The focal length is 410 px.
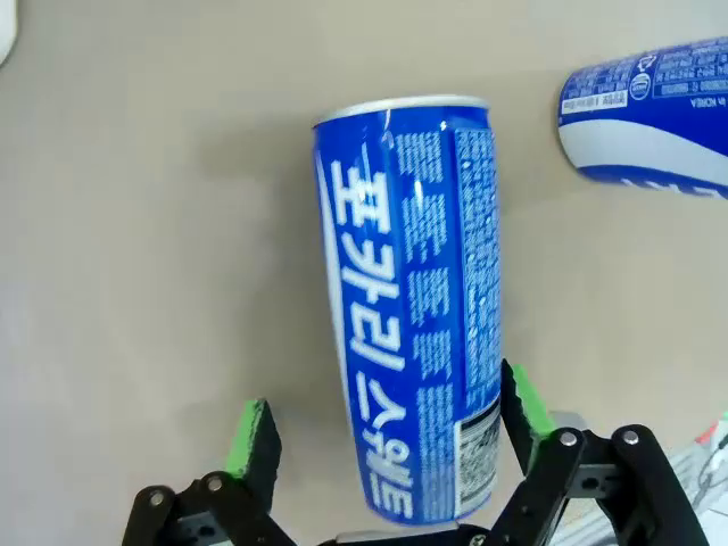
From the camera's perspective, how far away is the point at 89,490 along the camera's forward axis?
150mm

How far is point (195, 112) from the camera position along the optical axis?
126mm

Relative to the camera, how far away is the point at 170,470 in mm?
155

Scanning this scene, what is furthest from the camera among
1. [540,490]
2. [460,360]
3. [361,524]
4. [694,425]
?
[694,425]

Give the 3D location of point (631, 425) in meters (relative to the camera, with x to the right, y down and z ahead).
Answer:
(0.078, 0.042, 0.098)

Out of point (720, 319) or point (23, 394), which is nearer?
point (23, 394)

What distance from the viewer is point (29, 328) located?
0.426ft

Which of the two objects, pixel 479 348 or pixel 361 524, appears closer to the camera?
pixel 479 348

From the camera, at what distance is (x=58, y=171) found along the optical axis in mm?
120

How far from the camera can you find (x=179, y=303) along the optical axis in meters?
0.140

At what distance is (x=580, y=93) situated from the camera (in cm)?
12.9

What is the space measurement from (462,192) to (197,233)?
0.300 ft

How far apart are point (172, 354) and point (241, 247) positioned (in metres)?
0.050

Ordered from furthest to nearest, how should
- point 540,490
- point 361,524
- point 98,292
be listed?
point 361,524
point 98,292
point 540,490

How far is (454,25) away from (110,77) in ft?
0.423

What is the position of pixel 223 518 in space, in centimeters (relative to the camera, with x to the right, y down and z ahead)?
(-3.5, 5.9, 8.7)

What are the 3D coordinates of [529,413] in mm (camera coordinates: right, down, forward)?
(52, 42, 118)

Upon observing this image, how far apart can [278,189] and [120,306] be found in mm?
74

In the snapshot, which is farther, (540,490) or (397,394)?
(397,394)

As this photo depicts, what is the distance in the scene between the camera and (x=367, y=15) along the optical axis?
12.7 cm

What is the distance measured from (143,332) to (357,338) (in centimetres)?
8.8

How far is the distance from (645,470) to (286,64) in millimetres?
166

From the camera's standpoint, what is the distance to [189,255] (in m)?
0.137
